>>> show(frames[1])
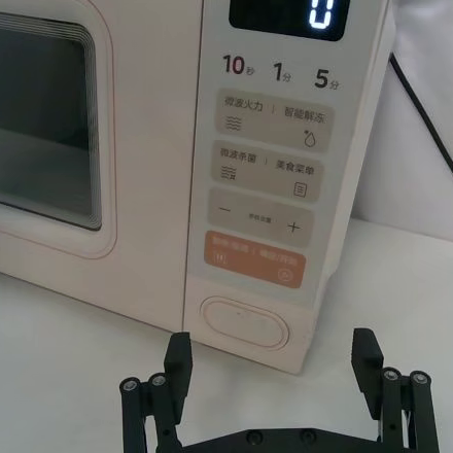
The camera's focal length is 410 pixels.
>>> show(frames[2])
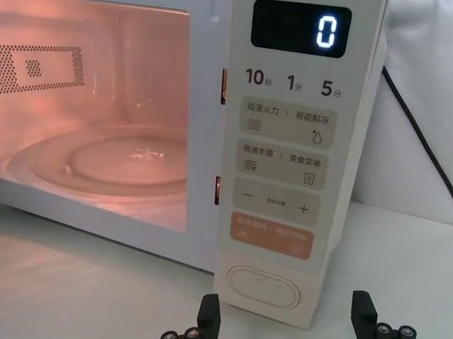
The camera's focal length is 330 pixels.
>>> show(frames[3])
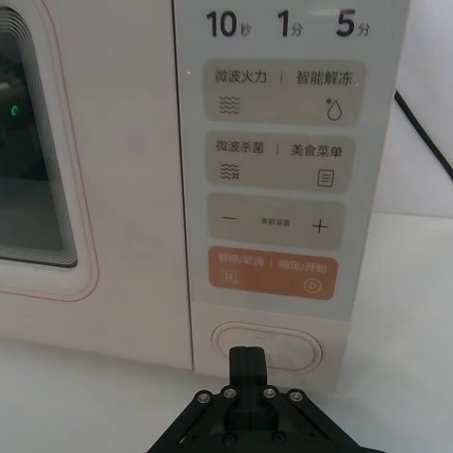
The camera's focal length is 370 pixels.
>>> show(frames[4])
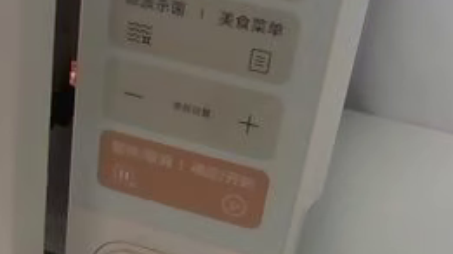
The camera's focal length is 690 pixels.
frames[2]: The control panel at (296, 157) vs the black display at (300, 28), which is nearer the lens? black display
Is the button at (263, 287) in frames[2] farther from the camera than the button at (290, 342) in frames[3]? Yes.
